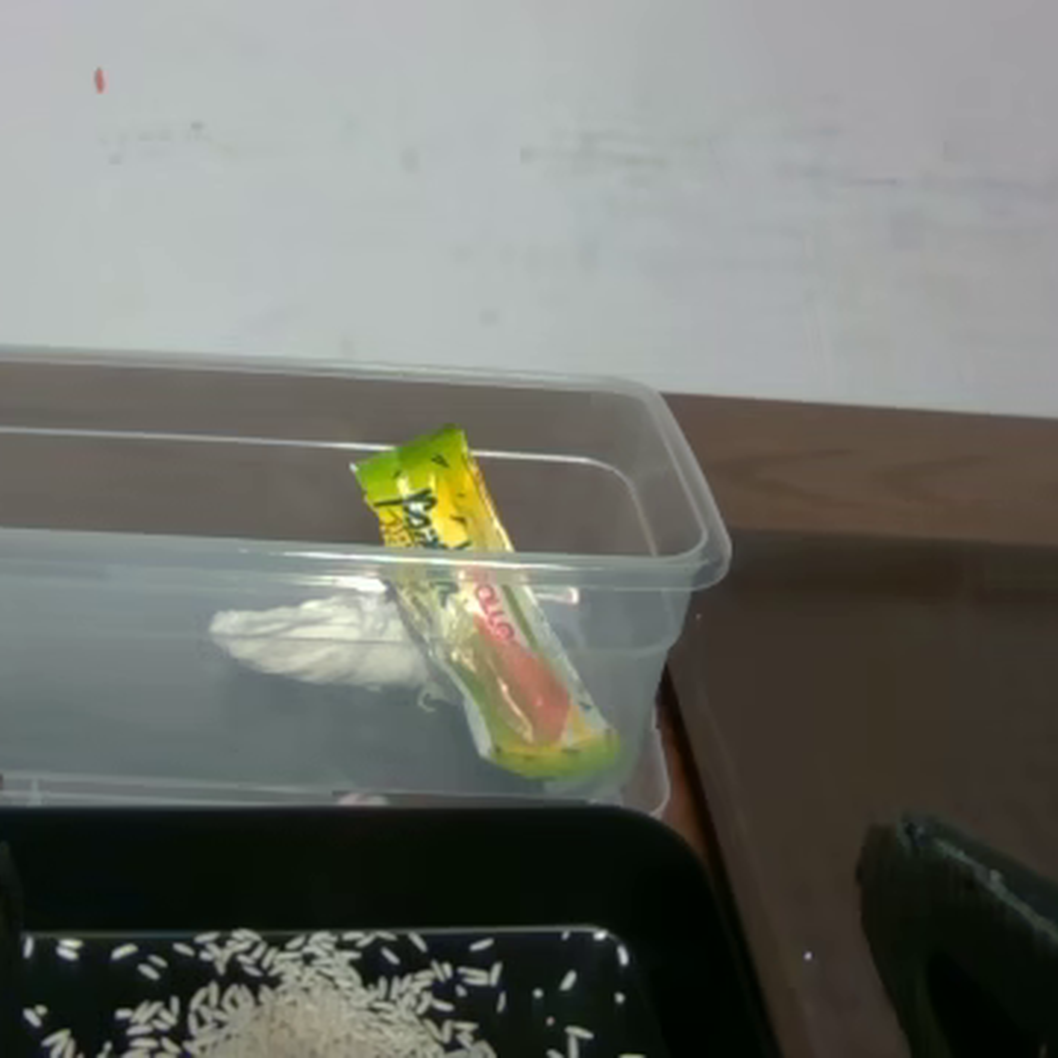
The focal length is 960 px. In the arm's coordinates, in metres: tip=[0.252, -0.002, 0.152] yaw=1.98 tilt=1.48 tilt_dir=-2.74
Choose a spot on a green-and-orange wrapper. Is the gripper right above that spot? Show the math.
Green-and-orange wrapper: at (474, 618)
Going straight down, the gripper lands: below the picture
Error right in the picture ≈ 0.018 m
Error up in the picture ≈ 0.146 m
Picture right, in the arm's axes = (cos(yaw), sin(yaw)) = (cos(1.98), sin(1.98)) = (-0.398, 0.917)
Picture up, in the arm's axes = (-sin(yaw), cos(yaw)) = (-0.917, -0.398)
Move = error right × picture right + error up × picture up = 0.018 × (-0.398, 0.917) + 0.146 × (-0.917, -0.398) = (-0.141, -0.042) m
Target = tip + move = (0.252, -0.002) + (-0.141, -0.042) = (0.111, -0.044) m
Length of the move = √((-0.141)² + (-0.042)²) = 0.147 m
Lined up (within 0.02 m)? 0.147 ≥ 0.02, so no
